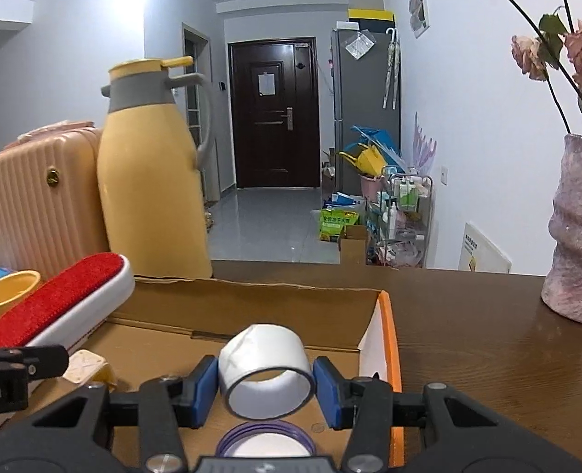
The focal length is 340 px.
1. The spot at pixel <249, 17> is less than 7.4 m from camera, true? Reply YES or NO.
YES
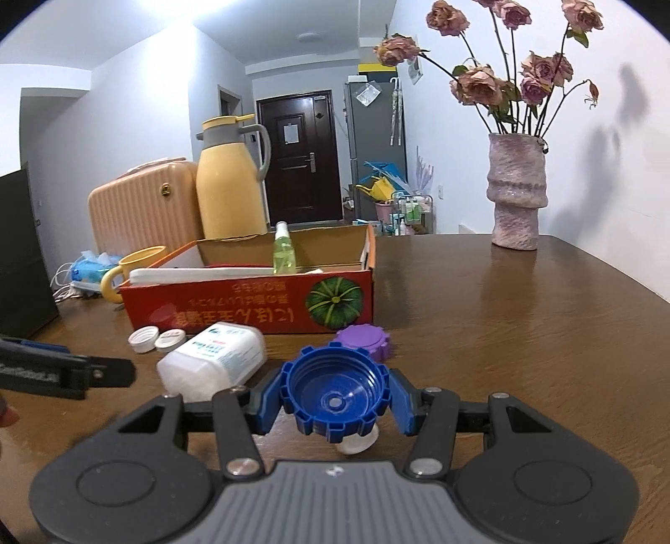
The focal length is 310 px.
2. The spot at pixel <372, 375> is less than 0.32 m from camera, true? Reply YES or NO.
YES
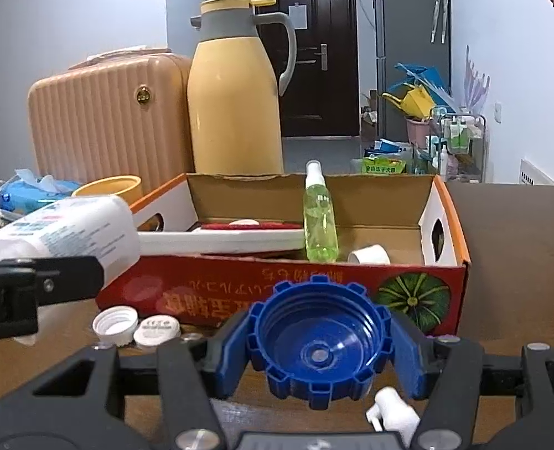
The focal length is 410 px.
3. The spot at pixel <544, 98> is less than 0.6 m from camera, true? Reply YES or NO.
NO
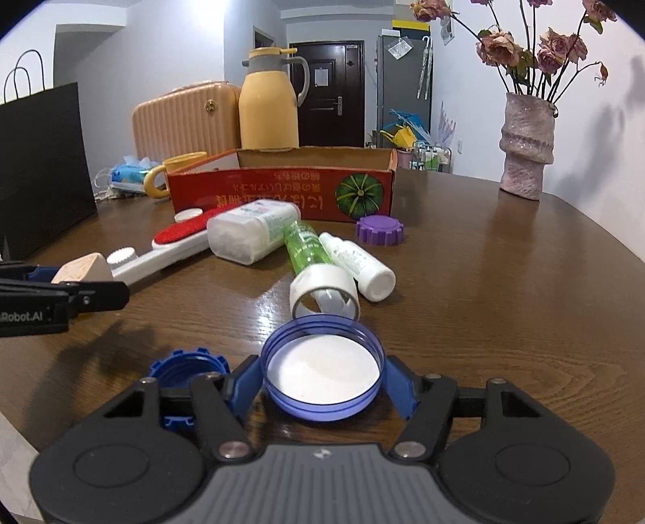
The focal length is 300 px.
4. The spot at pixel <511, 287> is less than 0.58 m from camera, true? Reply YES or NO.
YES
